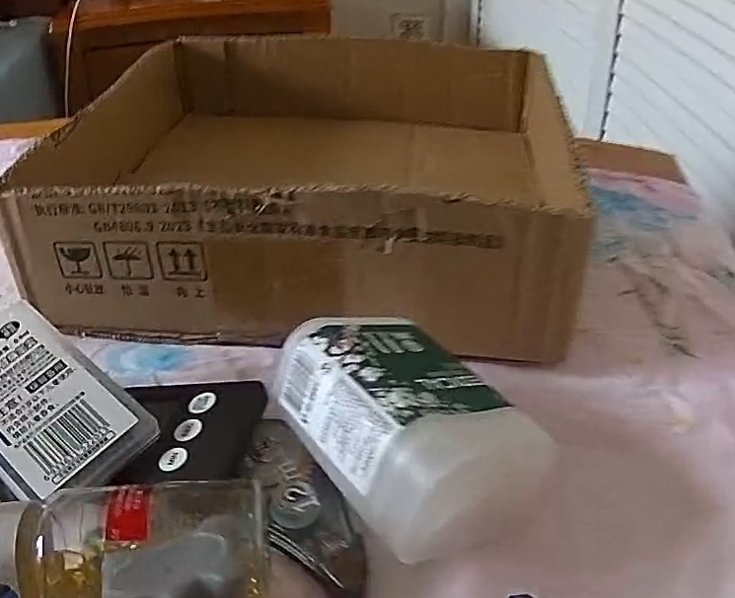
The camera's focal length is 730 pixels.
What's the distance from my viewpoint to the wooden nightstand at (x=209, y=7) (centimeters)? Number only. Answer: 113.3
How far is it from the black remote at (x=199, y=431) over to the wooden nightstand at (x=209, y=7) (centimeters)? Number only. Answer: 104.8
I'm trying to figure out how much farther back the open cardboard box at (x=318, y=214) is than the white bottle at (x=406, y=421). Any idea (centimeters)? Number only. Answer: 6.7
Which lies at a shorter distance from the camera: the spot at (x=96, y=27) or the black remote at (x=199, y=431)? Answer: black remote at (x=199, y=431)
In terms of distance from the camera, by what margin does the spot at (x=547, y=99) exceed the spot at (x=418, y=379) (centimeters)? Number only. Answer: 17.4
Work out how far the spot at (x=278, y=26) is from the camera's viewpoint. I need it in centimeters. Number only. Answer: 116.7
